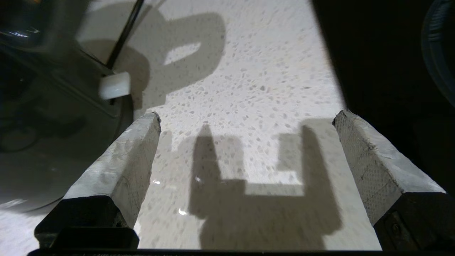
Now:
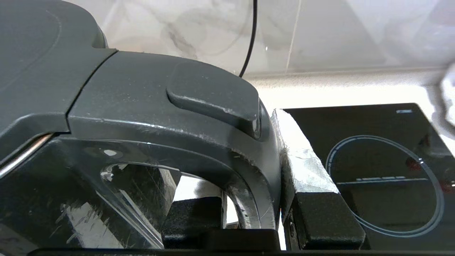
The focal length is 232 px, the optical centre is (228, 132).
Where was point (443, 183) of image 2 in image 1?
out of view
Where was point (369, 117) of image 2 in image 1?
out of view
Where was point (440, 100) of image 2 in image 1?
out of view
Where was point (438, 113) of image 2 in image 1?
out of view
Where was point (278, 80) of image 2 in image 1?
out of view
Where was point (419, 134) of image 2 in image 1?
out of view
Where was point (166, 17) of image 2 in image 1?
out of view
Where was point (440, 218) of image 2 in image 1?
out of view
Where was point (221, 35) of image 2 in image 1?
out of view
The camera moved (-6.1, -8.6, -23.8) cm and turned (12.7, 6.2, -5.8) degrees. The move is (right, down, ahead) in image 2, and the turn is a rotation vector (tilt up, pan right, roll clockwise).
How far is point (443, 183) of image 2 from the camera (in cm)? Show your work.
Same point in image 1: out of view, so can't triangulate
Depth: about 41.1 cm
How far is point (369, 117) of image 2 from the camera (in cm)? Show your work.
Same point in image 1: out of view, so can't triangulate
Depth: about 50.5 cm
